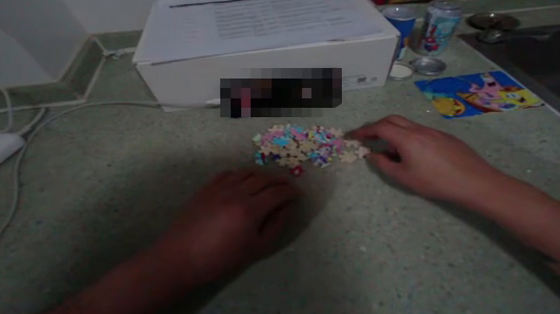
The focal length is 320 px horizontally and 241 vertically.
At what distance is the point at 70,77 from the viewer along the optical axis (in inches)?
19.79

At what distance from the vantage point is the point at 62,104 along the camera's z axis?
502 mm

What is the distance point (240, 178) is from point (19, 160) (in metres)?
0.327

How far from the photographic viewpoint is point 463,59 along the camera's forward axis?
515 mm

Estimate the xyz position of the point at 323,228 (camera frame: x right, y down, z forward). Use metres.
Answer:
(0.045, 0.091, 0.368)

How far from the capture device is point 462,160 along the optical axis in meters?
0.307

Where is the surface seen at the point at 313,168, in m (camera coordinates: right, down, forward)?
(0.041, 0.015, 0.410)

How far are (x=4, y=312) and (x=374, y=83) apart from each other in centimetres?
50.8

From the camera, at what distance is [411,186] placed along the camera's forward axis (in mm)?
334

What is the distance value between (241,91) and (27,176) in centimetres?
30.2

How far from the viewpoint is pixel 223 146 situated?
1.452ft

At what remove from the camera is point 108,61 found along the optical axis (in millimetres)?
579

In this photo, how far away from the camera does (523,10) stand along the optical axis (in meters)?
0.568

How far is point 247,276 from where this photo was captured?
0.354 meters

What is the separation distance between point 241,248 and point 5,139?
1.270 ft

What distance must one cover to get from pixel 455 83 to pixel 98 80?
0.599 m

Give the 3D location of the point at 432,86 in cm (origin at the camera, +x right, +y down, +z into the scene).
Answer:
(23.8, -14.3, 48.0)
